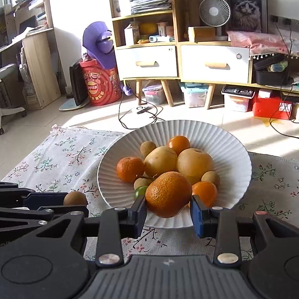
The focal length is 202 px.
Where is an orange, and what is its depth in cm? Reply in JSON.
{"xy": [169, 194], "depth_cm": 13.0}
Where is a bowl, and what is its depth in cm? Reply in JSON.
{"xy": [229, 143], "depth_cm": 29.4}
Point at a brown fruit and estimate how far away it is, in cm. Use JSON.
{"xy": [75, 199], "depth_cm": 18.1}
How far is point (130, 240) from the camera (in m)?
0.221
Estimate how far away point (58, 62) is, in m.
1.534
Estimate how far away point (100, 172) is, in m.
0.263
